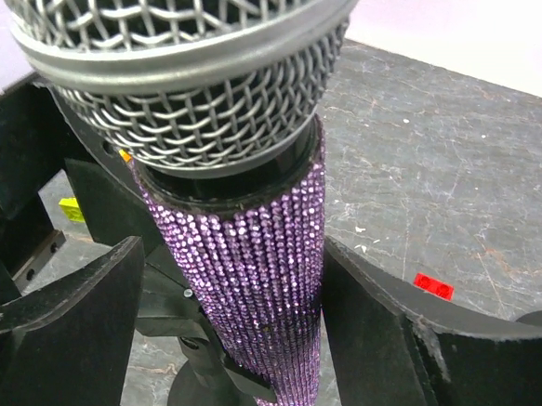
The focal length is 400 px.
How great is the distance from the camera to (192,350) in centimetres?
22.5

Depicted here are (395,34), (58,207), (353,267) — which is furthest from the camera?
(395,34)

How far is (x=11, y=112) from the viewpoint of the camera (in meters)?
0.16

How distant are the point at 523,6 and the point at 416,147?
0.807ft

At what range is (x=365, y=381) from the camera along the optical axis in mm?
98

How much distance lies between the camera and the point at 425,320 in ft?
0.24

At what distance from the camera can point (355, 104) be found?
23.69 inches

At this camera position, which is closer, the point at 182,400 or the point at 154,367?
the point at 182,400

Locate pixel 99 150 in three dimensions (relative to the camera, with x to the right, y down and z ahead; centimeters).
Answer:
(-8.1, -2.5, 18.2)

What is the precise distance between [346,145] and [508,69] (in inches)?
11.44

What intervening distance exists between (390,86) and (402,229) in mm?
264

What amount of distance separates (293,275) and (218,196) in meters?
0.03

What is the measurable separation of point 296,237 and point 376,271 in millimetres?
31

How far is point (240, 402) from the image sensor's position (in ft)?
1.08

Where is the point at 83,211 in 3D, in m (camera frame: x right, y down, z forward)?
(-0.105, 0.005, 0.215)

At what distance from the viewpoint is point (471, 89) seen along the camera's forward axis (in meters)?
0.61

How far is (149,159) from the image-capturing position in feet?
0.21

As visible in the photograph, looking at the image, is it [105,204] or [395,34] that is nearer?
[105,204]

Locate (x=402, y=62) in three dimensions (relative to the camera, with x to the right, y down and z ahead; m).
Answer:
(0.209, -0.226, 0.664)

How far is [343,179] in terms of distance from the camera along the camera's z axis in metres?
0.51

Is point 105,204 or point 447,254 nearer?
point 105,204

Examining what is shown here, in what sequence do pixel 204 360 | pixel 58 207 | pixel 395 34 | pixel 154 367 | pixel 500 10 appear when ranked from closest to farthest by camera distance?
pixel 204 360, pixel 154 367, pixel 58 207, pixel 500 10, pixel 395 34

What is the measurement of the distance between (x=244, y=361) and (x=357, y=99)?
531 mm
